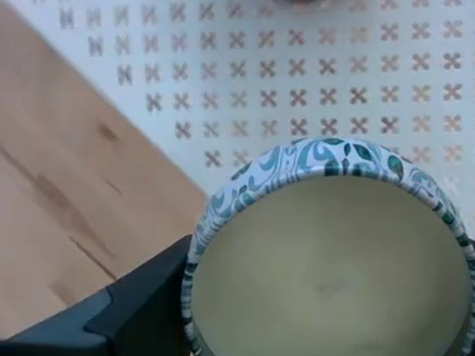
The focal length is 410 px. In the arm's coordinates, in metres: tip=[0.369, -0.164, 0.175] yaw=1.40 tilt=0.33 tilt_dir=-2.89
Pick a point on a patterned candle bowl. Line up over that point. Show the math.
Patterned candle bowl: pixel (333, 286)
Spot straight below the gripper: (330, 259)
Gap right in the picture ≈ 0.002 m
Gap up in the picture ≈ -0.001 m
Picture right, in the arm's axes = (cos(yaw), sin(yaw)) = (cos(1.40), sin(1.40)) = (0.170, 0.985)
Picture up, in the arm's axes = (-sin(yaw), cos(yaw)) = (-0.985, 0.170)
Move = gap right × picture right + gap up × picture up = 0.002 × (0.170, 0.985) + (-0.001) × (-0.985, 0.170) = (0.001, 0.002) m
Target = tip + move = (0.369, -0.164) + (0.001, 0.002) = (0.370, -0.162) m
Distance to move = √(0.001² + 0.002²) = 0.002 m
Lined up already (within 0.02 m)? 0.002 < 0.02, so yes
